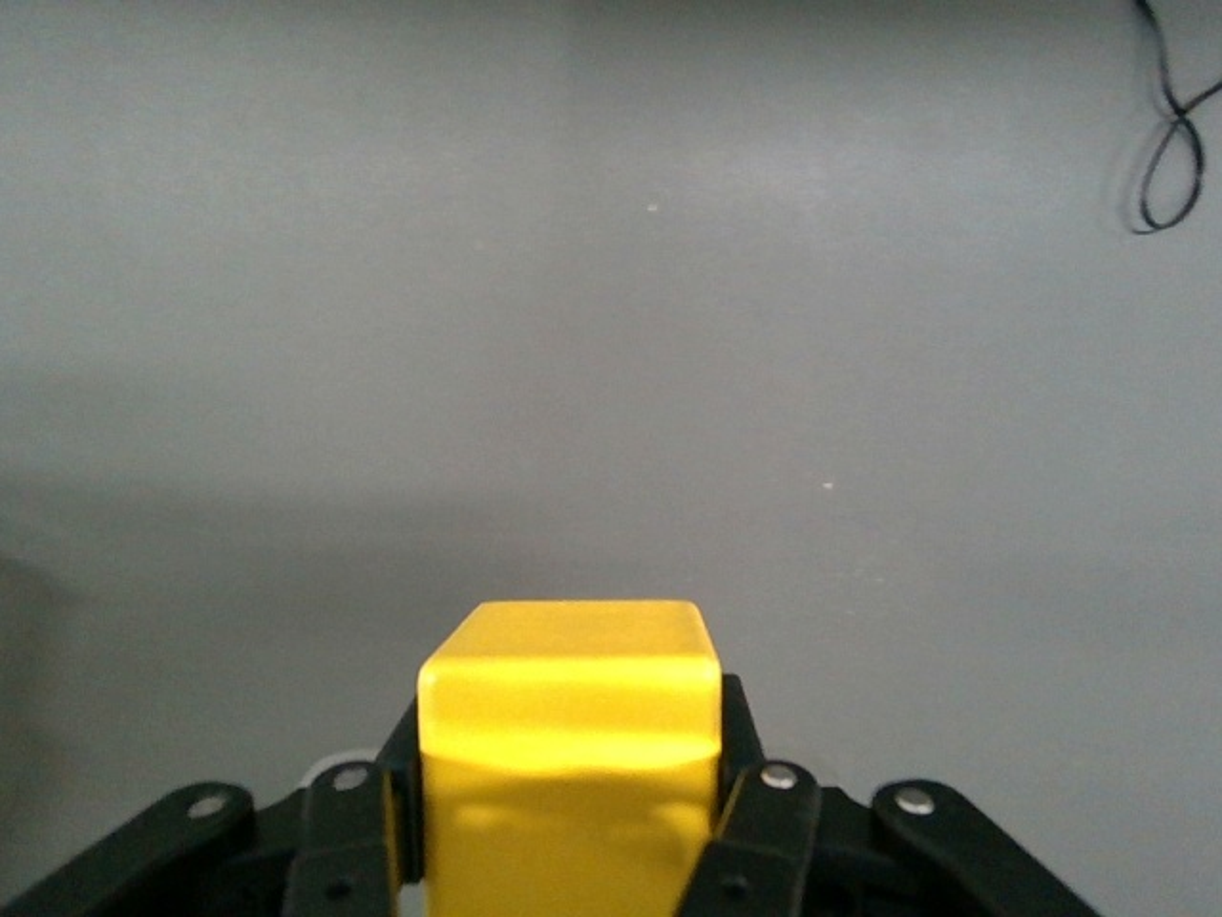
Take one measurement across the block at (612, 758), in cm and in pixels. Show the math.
True size ≈ 5.0 cm
Edge pixels: (421, 758), (720, 758)
Size in the image = 720 − 421 = 299 px
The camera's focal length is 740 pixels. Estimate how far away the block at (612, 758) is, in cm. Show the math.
Distance from the camera = focal length × true size ÷ size in the image = 740 × 5.0 ÷ 299 = 12.4 cm
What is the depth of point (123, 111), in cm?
49.6
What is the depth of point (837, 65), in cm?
47.9
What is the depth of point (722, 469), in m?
0.54
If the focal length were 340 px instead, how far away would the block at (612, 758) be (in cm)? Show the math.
Distance from the camera = focal length × true size ÷ size in the image = 340 × 5.0 ÷ 299 = 5.7 cm
